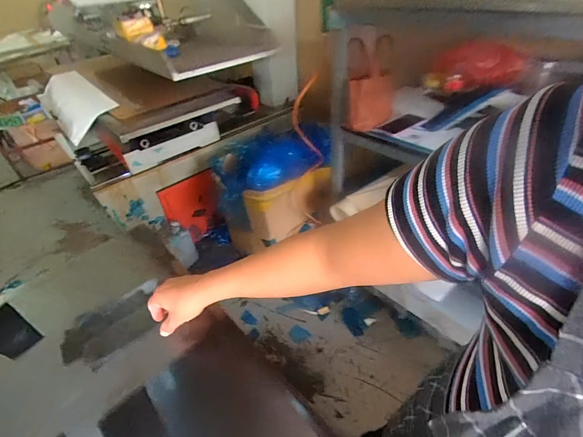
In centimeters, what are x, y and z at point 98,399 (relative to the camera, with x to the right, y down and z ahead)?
(-29.0, 27.3, 45.6)

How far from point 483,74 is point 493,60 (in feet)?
0.159

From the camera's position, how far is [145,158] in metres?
1.261

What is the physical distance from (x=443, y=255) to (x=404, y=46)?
847mm

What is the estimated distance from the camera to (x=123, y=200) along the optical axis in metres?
1.338

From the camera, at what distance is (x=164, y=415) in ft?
1.392

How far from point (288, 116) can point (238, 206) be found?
0.533 meters

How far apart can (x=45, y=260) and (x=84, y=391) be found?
64.42 inches

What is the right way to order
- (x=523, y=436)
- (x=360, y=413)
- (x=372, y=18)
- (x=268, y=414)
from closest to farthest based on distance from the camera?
(x=523, y=436), (x=268, y=414), (x=372, y=18), (x=360, y=413)

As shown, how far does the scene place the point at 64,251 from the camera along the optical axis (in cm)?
159.1

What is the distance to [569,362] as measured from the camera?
0.155m

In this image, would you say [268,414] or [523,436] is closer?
[523,436]

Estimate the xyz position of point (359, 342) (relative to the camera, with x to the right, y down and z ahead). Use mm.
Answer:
(290, 525, 1286)

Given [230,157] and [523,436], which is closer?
[523,436]

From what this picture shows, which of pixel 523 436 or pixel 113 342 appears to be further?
pixel 113 342

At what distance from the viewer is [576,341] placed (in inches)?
6.02

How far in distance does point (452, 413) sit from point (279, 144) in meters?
1.086

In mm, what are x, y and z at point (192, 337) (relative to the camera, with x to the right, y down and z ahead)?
(-172, 206, 525)

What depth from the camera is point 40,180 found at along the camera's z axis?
2023mm

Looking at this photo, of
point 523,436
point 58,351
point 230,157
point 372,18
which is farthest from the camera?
point 230,157

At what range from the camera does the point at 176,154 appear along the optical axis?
1.339 m

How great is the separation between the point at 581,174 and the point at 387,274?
192mm

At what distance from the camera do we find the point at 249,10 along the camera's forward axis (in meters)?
1.382
